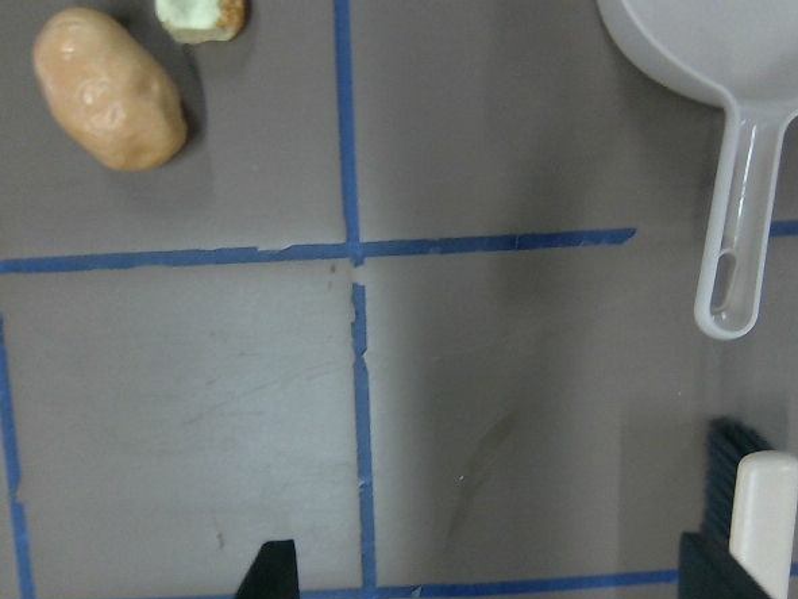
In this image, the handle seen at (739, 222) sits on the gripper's right.
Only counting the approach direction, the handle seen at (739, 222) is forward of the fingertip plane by 19.3 centimetres.
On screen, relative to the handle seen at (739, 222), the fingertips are lower.
